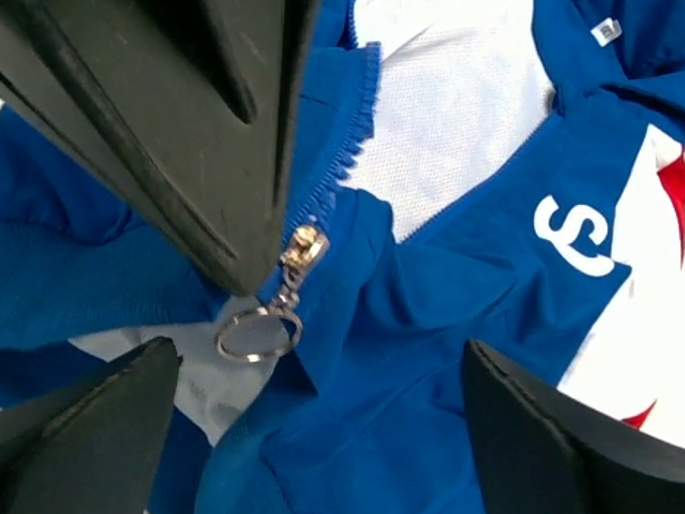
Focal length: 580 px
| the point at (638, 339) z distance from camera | 306 millimetres |
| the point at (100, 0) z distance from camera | 71 millimetres |
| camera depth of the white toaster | no white toaster in view |
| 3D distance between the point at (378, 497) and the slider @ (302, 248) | 157 millimetres |
